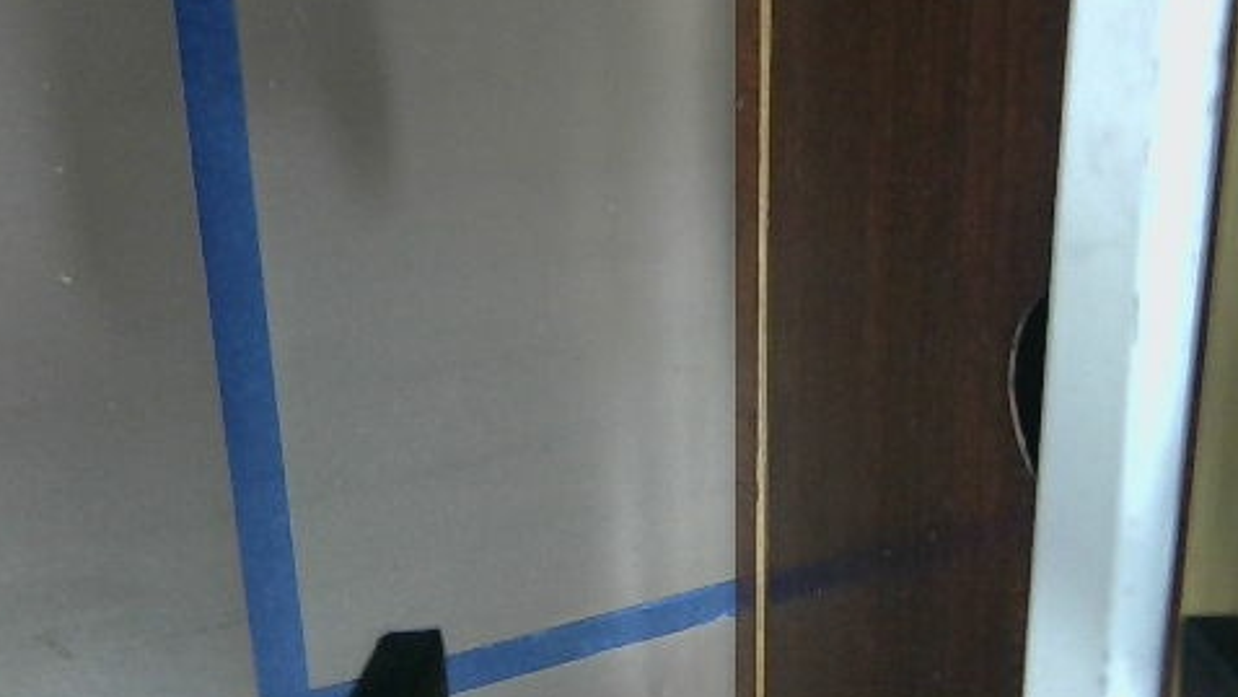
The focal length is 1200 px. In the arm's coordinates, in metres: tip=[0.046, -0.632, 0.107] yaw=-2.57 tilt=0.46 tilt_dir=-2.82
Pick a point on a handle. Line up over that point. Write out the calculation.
Handle: at (1133, 322)
Going straight down, the gripper lands at: (539, 381)
Error right in the picture ≈ 0.011 m
Error up in the picture ≈ 0.056 m
Picture right, in the arm's axes = (cos(yaw), sin(yaw)) = (cos(-2.57), sin(-2.57)) = (-0.841, -0.541)
Picture up, in the arm's axes = (-sin(yaw), cos(yaw)) = (0.541, -0.841)
Move = error right × picture right + error up × picture up = 0.011 × (-0.841, -0.541) + 0.056 × (0.541, -0.841) = (0.021, -0.053) m
Target = tip + move = (0.046, -0.632) + (0.021, -0.053) = (0.067, -0.685) m
Distance to move = √(0.021² + (-0.053)²) = 0.057 m
Lined up already (within 0.02 m)? 0.057 ≥ 0.02, so no
